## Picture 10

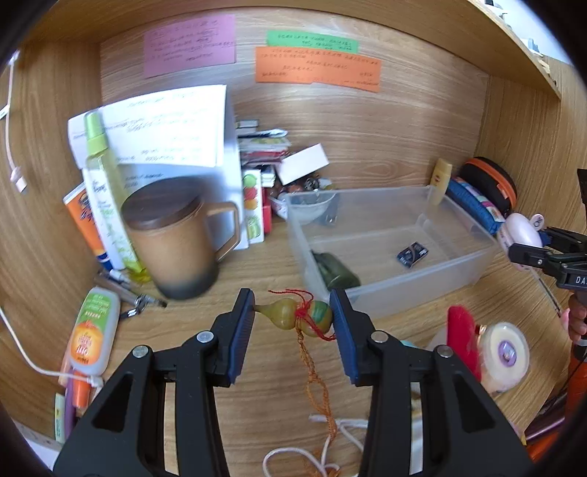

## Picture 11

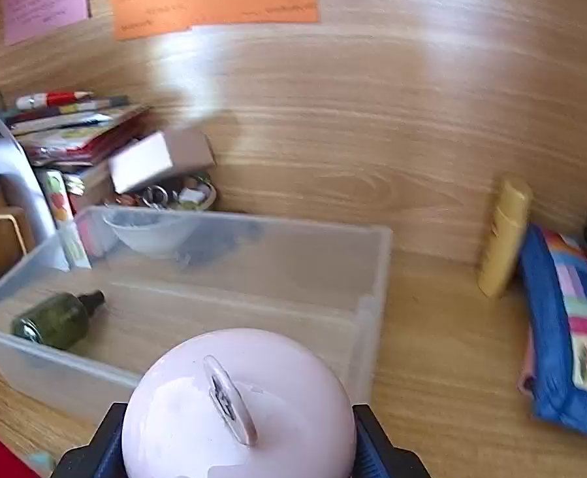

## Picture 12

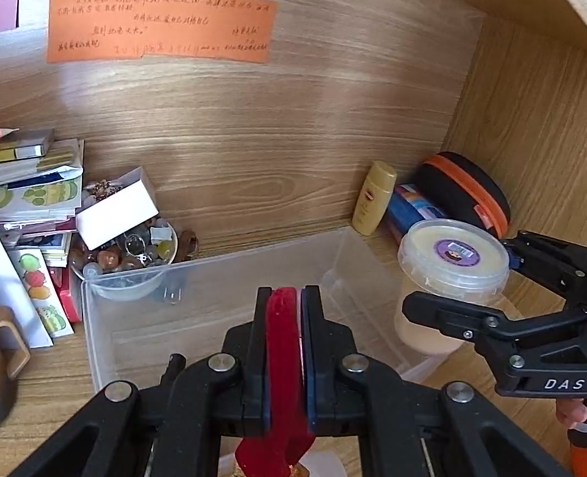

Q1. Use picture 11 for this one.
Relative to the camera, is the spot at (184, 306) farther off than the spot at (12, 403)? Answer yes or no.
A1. yes

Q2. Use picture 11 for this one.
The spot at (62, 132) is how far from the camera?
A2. 33.0 cm

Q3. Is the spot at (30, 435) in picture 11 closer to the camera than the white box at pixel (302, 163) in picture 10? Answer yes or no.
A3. yes

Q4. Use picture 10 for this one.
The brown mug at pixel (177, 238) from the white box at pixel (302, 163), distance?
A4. 19.9 cm

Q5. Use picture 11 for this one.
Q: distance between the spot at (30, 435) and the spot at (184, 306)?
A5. 16.3 cm

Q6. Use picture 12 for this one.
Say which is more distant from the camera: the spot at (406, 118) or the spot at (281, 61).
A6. the spot at (406, 118)

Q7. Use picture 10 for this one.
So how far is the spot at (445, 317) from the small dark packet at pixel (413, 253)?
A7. 10.4 cm

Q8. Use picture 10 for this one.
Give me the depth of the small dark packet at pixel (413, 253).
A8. 29.2 cm

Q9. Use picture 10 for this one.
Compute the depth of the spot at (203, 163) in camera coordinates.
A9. 17.6 cm

